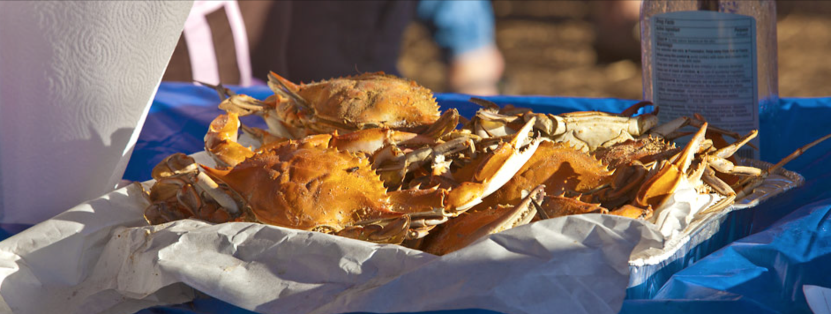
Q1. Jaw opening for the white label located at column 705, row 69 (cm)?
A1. 9.8 centimeters

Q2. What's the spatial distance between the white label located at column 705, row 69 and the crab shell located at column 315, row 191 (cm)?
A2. 36.9 centimeters

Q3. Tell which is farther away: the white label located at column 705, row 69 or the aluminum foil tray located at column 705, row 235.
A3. The white label

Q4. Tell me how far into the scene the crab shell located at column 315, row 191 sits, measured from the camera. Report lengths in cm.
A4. 78.1 centimeters

